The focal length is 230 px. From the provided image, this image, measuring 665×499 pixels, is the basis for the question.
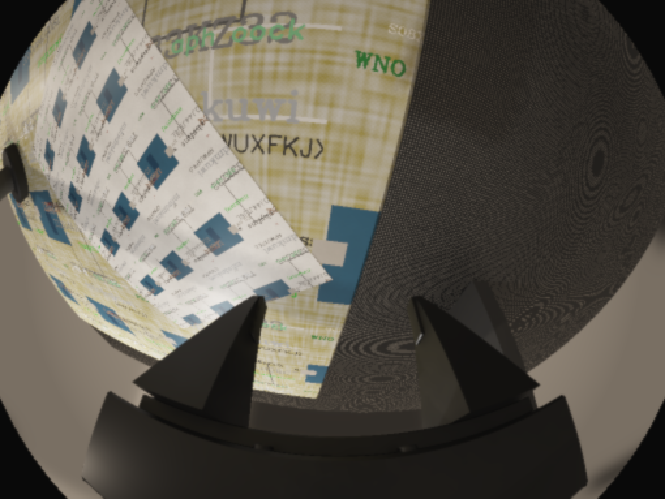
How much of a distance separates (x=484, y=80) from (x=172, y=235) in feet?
3.129

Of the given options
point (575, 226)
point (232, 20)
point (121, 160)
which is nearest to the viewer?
point (232, 20)

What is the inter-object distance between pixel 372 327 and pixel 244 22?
1.549 metres

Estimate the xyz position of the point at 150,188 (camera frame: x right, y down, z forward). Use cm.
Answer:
(-11.6, -3.9, 10.9)

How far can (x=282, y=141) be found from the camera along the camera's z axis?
95 mm

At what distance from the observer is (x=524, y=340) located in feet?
5.779

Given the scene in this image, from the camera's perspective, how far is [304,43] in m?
0.066

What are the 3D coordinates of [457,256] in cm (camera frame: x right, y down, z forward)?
(62.6, 3.3, 102.2)

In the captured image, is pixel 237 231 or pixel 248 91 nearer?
pixel 248 91

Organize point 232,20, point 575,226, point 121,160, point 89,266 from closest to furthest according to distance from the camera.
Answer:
point 232,20, point 121,160, point 89,266, point 575,226

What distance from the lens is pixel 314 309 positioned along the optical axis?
0.573 ft

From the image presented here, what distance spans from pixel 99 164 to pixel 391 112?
0.195 m

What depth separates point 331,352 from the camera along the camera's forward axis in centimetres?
22.5

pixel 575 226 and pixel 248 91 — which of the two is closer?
pixel 248 91

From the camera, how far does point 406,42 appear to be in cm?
6.3

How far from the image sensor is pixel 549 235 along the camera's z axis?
89.4 centimetres

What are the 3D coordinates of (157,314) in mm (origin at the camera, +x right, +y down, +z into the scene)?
(-215, 80, 211)

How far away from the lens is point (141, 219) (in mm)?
124

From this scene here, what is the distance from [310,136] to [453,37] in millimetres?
839

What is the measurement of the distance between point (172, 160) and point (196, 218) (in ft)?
0.129

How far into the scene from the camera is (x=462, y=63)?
49.0 cm

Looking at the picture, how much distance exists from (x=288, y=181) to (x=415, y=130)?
2.456ft
